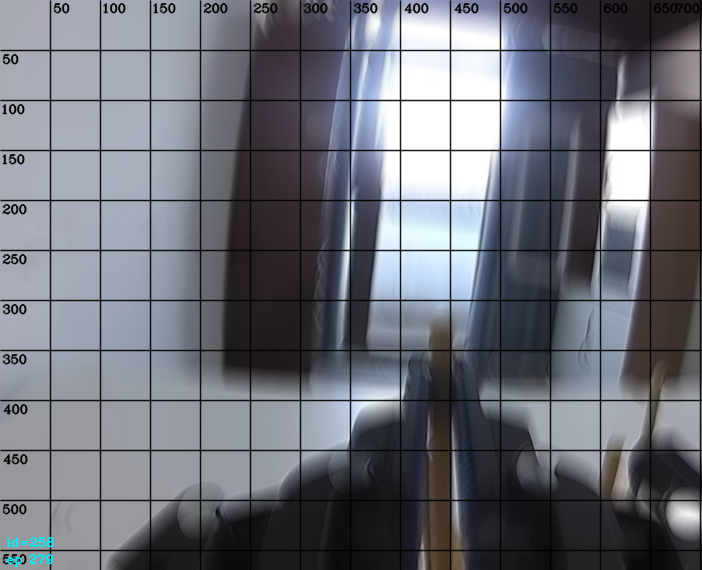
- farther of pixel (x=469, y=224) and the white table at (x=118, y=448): pixel (x=469, y=224)
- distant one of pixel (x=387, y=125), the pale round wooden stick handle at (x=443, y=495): pixel (x=387, y=125)
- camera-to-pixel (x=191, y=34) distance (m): 1.3
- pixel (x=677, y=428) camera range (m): 0.7
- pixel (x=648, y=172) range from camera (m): 1.9
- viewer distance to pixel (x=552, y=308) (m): 2.9
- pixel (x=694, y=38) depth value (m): 1.9
